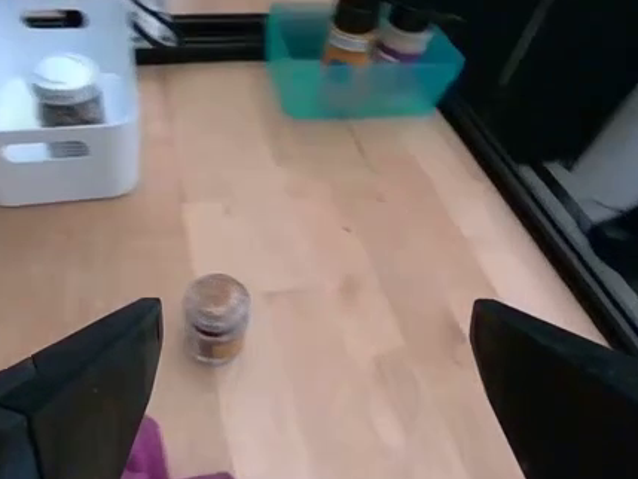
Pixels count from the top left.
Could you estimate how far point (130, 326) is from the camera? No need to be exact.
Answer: 3in
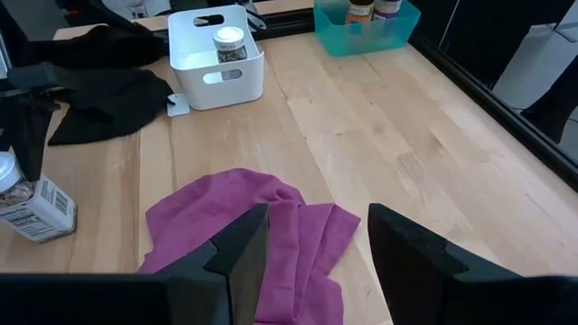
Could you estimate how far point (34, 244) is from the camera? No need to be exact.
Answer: 13in
